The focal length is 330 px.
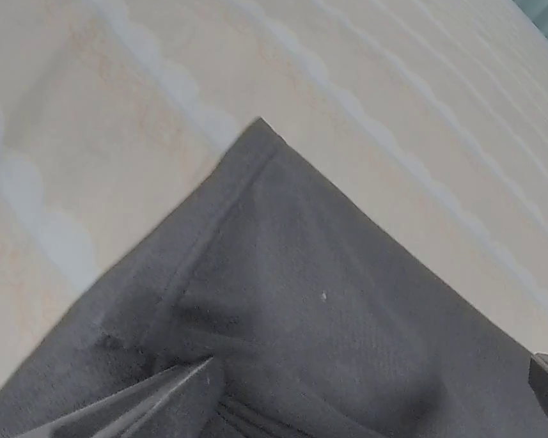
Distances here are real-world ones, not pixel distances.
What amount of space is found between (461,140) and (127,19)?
234mm

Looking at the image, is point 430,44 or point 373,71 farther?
point 430,44

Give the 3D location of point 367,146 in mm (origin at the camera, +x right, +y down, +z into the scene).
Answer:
(52, -42, 181)

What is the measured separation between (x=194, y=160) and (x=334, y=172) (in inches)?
2.65

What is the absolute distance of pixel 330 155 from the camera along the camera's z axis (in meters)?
0.17

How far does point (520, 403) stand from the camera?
0.13m

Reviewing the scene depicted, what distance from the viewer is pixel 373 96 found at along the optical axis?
0.663ft

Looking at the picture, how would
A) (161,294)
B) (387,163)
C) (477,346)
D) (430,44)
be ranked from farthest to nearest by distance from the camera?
(430,44) → (387,163) → (477,346) → (161,294)

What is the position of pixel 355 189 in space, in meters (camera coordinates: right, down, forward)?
(0.041, -0.015, 0.165)

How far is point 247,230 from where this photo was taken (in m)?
0.13

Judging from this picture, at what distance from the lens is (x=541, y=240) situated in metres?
0.21

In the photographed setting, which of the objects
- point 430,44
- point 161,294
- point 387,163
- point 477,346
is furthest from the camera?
point 430,44

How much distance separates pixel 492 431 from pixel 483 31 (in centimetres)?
51.6

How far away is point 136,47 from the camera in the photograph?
151 millimetres

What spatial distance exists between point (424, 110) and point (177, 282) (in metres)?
0.20

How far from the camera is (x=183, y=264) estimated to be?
118mm

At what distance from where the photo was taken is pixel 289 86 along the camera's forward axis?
17.8 centimetres

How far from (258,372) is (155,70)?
137 millimetres

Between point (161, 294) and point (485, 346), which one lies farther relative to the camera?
point (485, 346)

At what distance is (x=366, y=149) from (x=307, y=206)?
0.06 meters

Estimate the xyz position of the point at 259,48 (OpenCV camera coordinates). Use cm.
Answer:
(-1.2, -9.7, 18.1)

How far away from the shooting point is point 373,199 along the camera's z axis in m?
0.17

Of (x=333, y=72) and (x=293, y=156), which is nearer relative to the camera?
(x=293, y=156)
